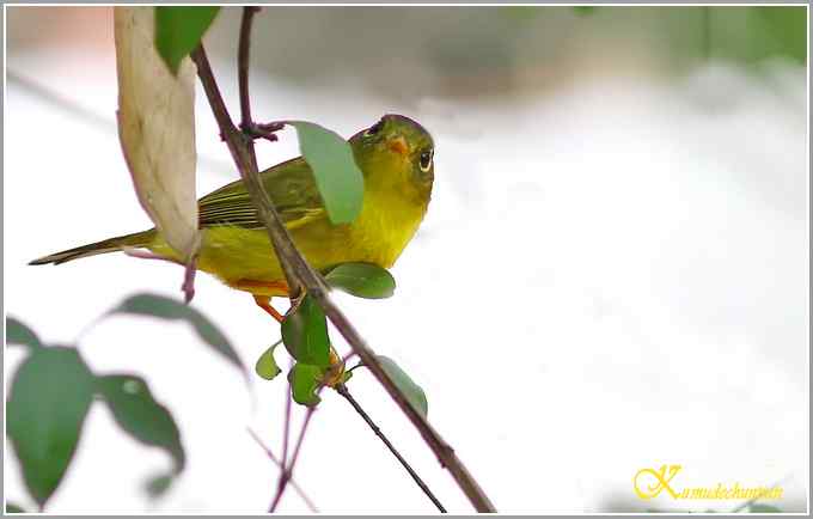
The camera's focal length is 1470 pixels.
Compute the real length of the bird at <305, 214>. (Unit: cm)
9.6 cm
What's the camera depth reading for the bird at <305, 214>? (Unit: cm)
34.0 cm
